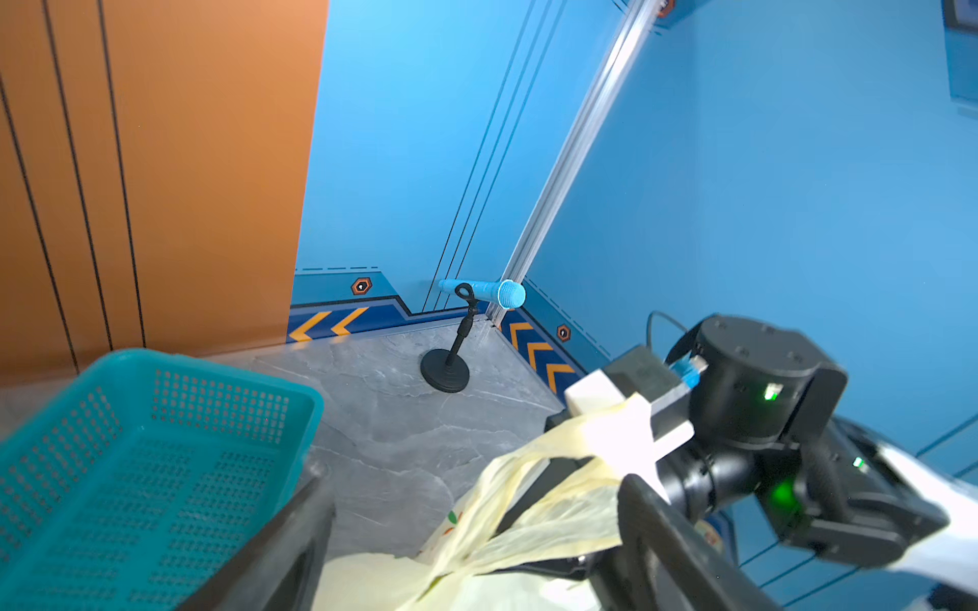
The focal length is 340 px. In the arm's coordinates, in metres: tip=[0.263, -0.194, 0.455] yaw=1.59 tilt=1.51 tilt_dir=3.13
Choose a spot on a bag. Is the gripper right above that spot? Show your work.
Bag: pixel (568, 525)
Spot straight below the gripper: below the image
Offset right in the image ≈ 0.060 m
Offset up in the image ≈ 0.024 m
Image right, in the arm's axes = (cos(yaw), sin(yaw)) = (cos(1.59), sin(1.59)) = (-0.019, 1.000)
Image up, in the arm's axes = (-sin(yaw), cos(yaw)) = (-1.000, -0.019)
Move = offset right × image right + offset up × image up = 0.060 × (-0.019, 1.000) + 0.024 × (-1.000, -0.019) = (-0.025, 0.060) m
New position = tip + move = (0.263, -0.194) + (-0.025, 0.060) = (0.238, -0.134) m
Length of the move = √((-0.025)² + 0.060²) = 0.065 m
Lined up (within 0.02 m)? 0.065 ≥ 0.02, so no
